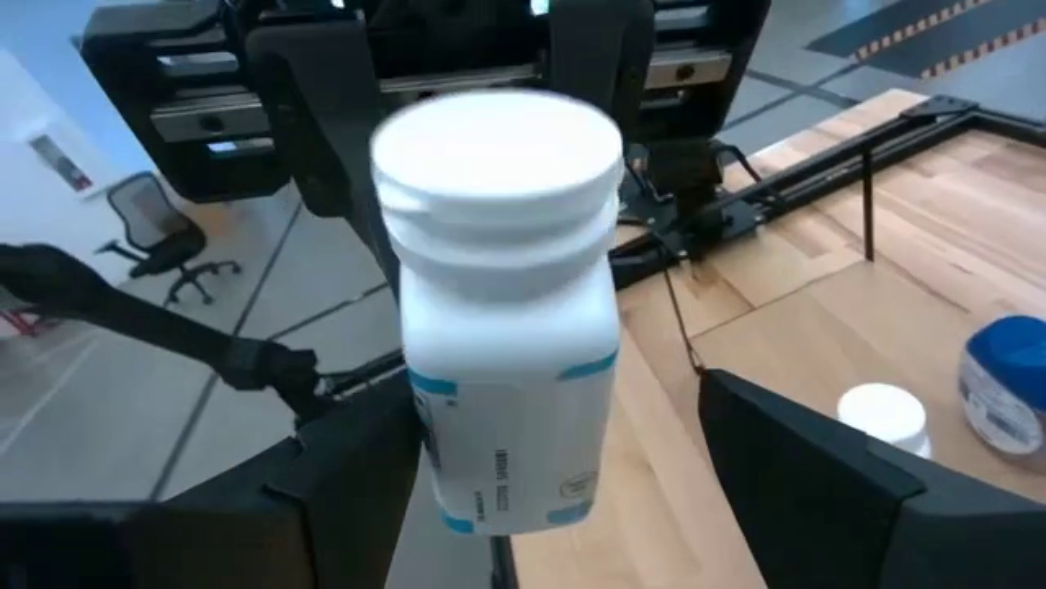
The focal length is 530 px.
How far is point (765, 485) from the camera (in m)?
0.085
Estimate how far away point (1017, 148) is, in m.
0.631
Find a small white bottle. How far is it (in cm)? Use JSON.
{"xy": [496, 161], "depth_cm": 7.2}
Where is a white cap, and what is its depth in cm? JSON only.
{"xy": [880, 409], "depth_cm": 31.3}
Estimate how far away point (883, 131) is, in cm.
72.8
